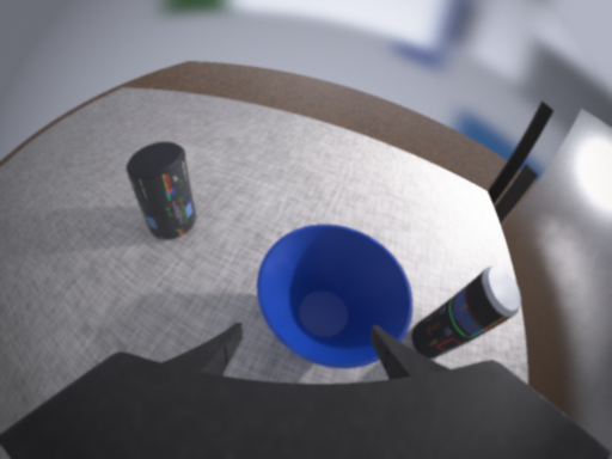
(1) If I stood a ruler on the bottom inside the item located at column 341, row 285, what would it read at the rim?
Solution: 66 mm.
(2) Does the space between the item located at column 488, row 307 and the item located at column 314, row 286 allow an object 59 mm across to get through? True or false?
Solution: False.
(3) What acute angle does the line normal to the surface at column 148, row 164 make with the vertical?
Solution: 0°.
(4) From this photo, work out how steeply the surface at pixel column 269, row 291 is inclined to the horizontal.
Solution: 58°.
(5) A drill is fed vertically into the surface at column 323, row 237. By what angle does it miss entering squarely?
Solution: 58°.
